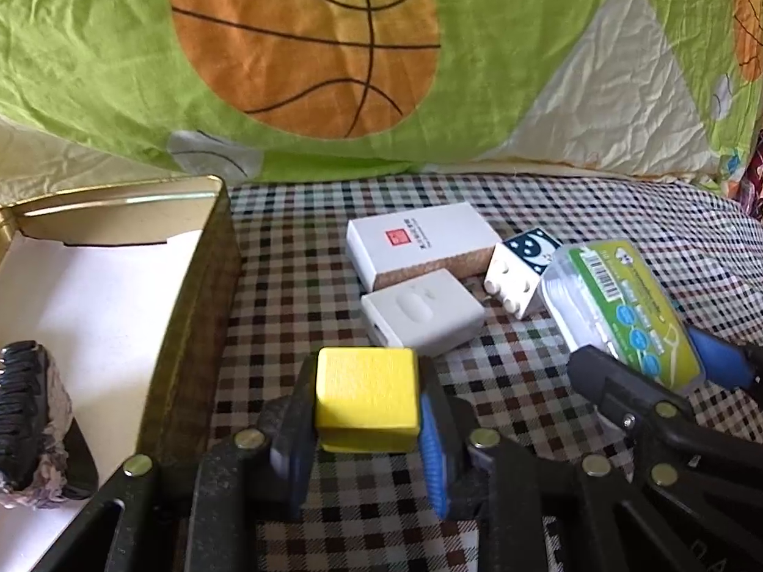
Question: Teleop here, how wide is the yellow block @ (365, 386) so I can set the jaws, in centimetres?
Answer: 2.7 centimeters

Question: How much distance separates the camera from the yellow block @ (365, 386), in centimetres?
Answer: 9.8 centimeters

